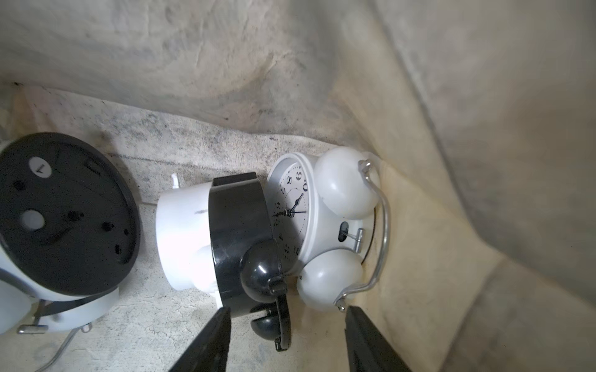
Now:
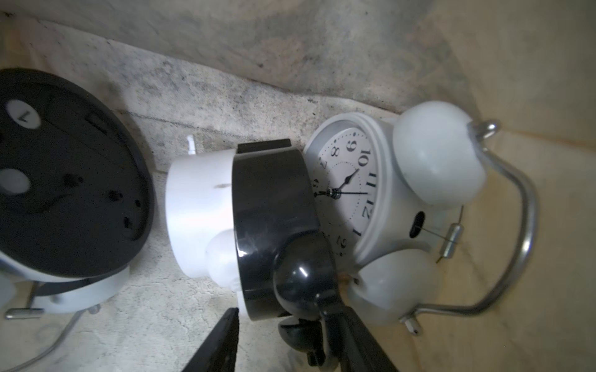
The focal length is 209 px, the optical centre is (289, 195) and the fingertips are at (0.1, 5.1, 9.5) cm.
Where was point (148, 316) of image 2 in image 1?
[137, 331]
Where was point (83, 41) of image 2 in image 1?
[82, 101]
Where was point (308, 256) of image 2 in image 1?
[263, 256]
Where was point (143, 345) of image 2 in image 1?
[133, 358]
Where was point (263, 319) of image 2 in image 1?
[238, 317]
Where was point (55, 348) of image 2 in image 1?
[51, 365]
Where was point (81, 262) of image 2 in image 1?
[81, 283]
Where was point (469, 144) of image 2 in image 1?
[359, 175]
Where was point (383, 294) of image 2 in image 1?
[321, 284]
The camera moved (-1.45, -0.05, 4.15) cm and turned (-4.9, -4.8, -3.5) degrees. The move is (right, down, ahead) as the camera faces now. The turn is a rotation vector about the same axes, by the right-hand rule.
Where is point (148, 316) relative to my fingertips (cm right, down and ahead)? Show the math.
Same point in image 1: (137, 331)
Lens distortion: small, but non-square pixels can throw off triangulation
Depth by eye ~ 16.7 cm
Right of the camera ~ -11.3 cm
Down from the camera ~ 9.0 cm
Offset = (right, down, depth) - fingertips = (-11.3, 9.0, 16.7) - (0.1, 5.1, 9.5) = (-11.4, 3.9, 7.2) cm
Would the fingertips close on that exact spot? no
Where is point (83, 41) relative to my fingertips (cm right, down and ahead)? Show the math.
Same point in image 1: (82, 101)
Lens distortion: small
With the camera's turn undone = (82, 101) rotated by (4.9, 4.8, 3.5) degrees = (112, 75)
Disparity in y = 75 - 41 = 34 px
Pixels from centre = 75 - 195 = -120 px
Depth = (focal length * move down - pixels from centre * move ahead) / disparity = (209 * (-0.05) - (-120) * 4.15) / 34 = (-10.45 - (-498)) / 34 = 487.55 / 34 = 14.3 cm
Right of the camera ~ -14.1 cm
Down from the camera ~ -9.9 cm
Offset = (right, down, depth) - fingertips = (-14.1, -9.9, 14.3) - (0.1, 5.1, 9.5) = (-14.2, -15.0, 4.8) cm
Would the fingertips close on that exact spot? no
